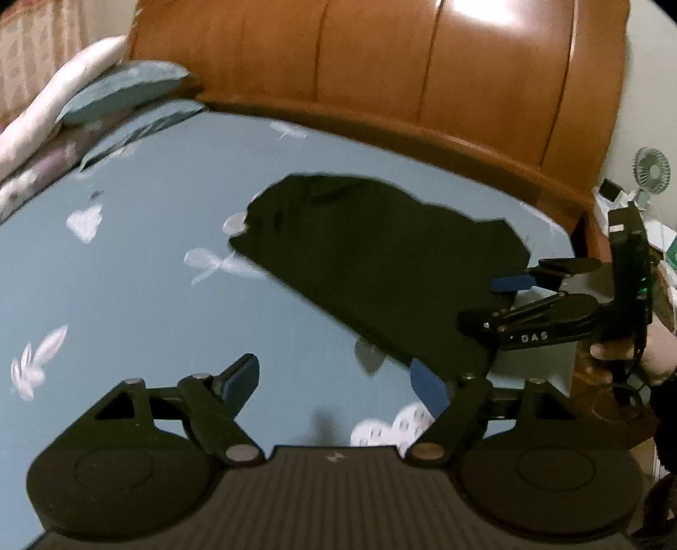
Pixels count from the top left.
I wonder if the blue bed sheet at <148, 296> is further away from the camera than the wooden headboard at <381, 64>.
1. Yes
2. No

2. No

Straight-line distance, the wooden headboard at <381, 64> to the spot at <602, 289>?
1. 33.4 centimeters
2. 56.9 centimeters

2. 56.9 centimeters

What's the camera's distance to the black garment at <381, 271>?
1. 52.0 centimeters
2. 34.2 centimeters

2. 34.2 centimeters

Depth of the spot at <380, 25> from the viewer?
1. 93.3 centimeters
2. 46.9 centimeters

2. 46.9 centimeters

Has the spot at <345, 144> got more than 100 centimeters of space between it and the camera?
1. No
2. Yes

1. No

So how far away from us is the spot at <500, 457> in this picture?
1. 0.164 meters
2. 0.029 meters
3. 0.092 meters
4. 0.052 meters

4. 0.052 meters

